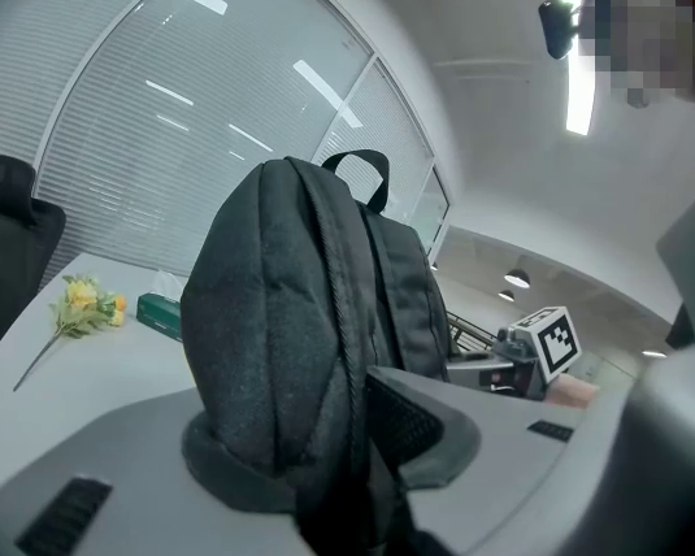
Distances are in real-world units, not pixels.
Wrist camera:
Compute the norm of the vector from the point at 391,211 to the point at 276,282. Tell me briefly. It comes to 159.3 cm.
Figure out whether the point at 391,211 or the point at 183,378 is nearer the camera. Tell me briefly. It looks like the point at 183,378 is nearer.
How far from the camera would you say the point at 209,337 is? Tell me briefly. Roughly 6.4 cm from the viewpoint.
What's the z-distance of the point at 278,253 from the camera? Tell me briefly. Roughly 8.0 cm.
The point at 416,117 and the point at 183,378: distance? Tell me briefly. 198.6 cm or so.
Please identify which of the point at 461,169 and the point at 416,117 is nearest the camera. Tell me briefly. The point at 416,117 is nearer.
